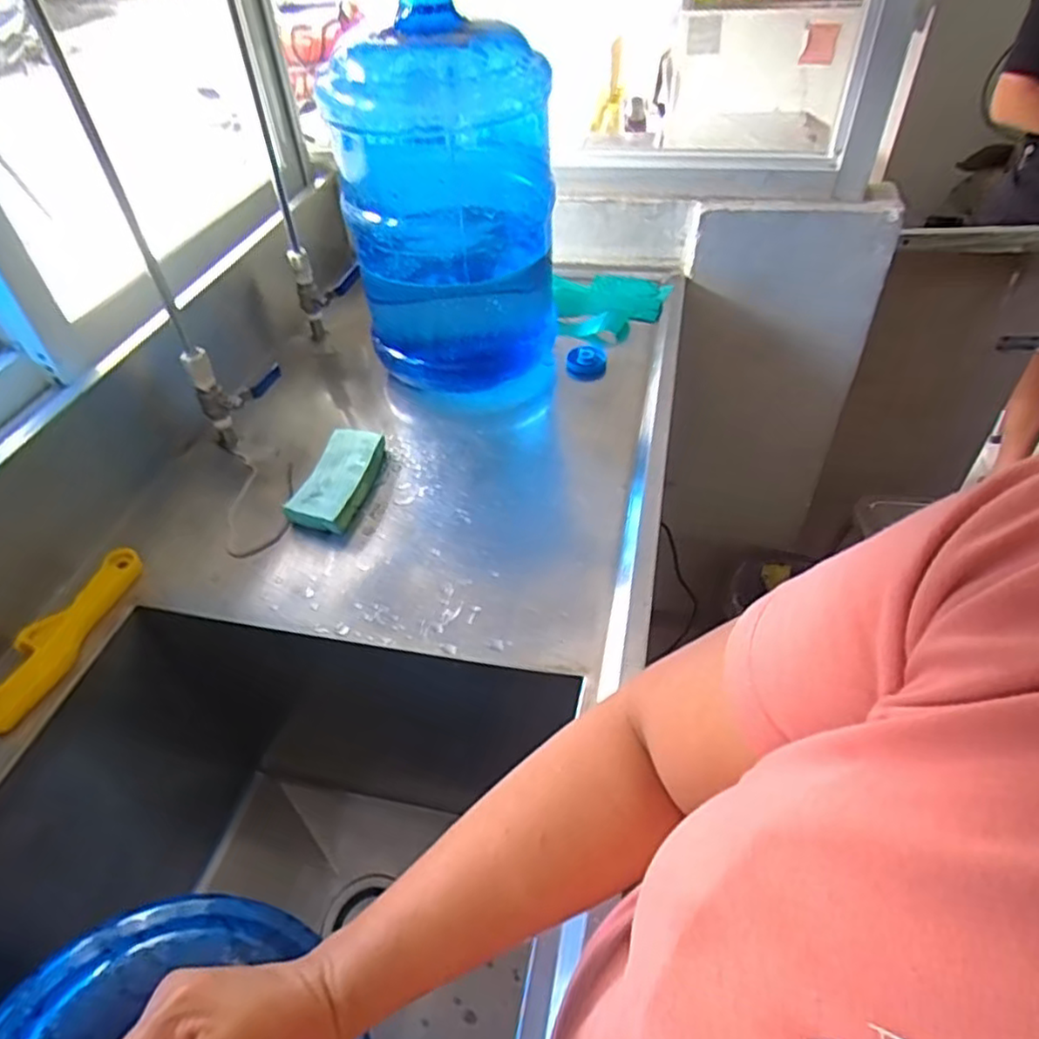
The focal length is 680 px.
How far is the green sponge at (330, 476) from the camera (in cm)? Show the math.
Opposite edges: (368, 431), (308, 530)
Physical size ≈ 13.6 cm
Size in pixels = √((368 - 308)² + (530 - 431)²) = 116 px
Distance from the camera = focal length · physical size / size in pixels = 680 · 13.6 / 116 = 79.7 cm
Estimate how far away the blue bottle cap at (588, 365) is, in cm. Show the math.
Opposite edges: (565, 363), (607, 363)
Physical size ≈ 6.0 cm
Size in pixels = 607 - 565 = 42 px
Distance from the camera = focal length · physical size / size in pixels = 680 · 6.0 / 42 = 97.1 cm
